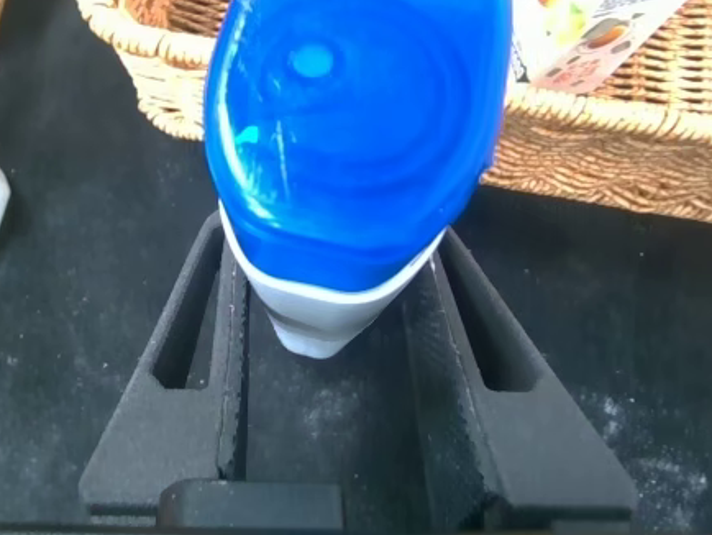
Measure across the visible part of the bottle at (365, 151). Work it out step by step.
Physical span ≈ 3.1 cm
Edges: (205, 151), (492, 151)
Span in the image = 492 − 205 = 287 px
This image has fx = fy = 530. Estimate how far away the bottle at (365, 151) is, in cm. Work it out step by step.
Depth = focal length × physical span ÷ span in the image = 530 × 3.1 ÷ 287 = 5.7 cm
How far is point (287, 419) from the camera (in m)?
0.202
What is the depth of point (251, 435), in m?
0.202
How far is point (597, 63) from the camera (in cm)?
19.7
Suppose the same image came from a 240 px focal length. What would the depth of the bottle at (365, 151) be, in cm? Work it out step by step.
Depth = focal length × physical span ÷ span in the image = 240 × 3.1 ÷ 287 = 2.6 cm
